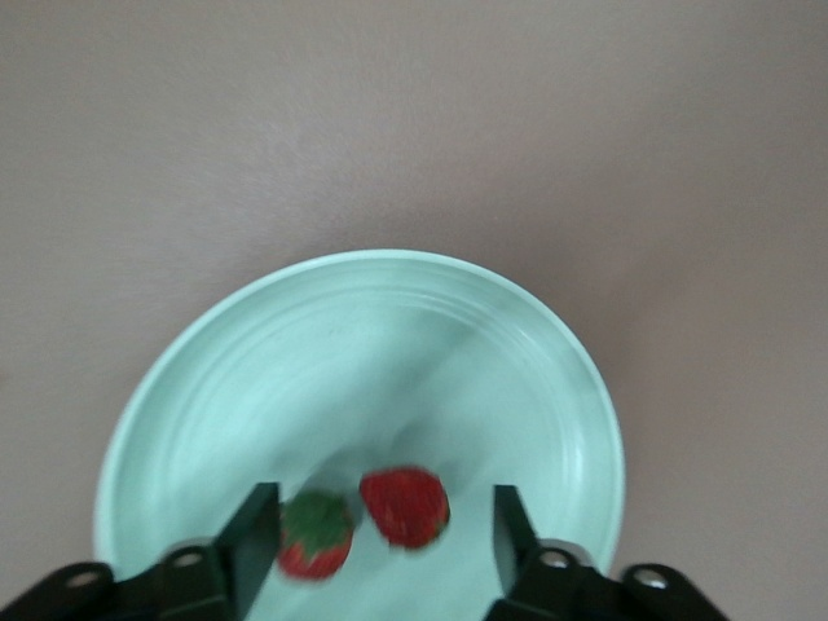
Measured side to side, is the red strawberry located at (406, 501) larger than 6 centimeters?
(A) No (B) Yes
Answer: A
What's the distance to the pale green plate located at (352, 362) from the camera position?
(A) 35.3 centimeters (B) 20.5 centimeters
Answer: B
